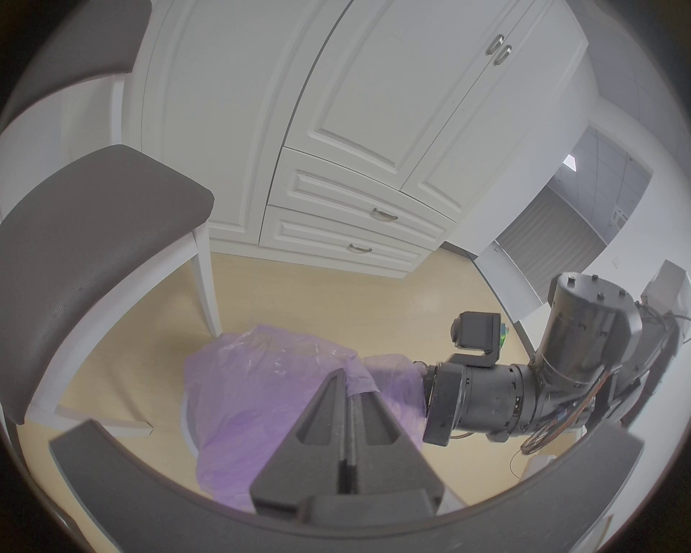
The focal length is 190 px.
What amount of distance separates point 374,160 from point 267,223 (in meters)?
0.393

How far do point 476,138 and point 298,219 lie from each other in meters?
0.680

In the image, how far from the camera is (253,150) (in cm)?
39.4

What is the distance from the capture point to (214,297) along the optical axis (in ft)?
1.139

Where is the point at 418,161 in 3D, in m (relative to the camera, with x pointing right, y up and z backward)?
(0.236, 0.373, -0.513)

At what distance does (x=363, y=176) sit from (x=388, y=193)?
0.113 meters

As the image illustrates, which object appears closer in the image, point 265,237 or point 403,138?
point 403,138

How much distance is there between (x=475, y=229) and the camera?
1.700 metres

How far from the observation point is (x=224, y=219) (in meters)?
0.529

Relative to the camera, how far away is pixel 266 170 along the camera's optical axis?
446 millimetres

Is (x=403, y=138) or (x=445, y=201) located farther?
(x=445, y=201)

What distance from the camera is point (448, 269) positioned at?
1549 mm

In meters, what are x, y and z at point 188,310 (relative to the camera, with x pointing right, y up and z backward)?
(-0.479, -0.100, -0.464)

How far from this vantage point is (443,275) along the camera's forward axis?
55.82 inches

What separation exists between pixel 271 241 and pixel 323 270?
0.271 m

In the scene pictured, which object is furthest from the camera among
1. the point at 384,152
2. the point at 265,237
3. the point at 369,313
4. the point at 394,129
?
the point at 369,313

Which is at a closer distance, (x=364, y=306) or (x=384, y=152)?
(x=384, y=152)

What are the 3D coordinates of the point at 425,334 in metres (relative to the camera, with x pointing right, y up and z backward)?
(0.406, -0.285, -0.870)

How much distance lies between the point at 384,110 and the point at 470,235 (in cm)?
187.3

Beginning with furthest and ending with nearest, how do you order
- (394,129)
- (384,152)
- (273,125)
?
(384,152), (394,129), (273,125)

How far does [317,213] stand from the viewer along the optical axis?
0.600m

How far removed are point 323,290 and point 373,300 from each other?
0.244m

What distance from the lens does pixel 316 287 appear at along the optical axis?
2.485ft
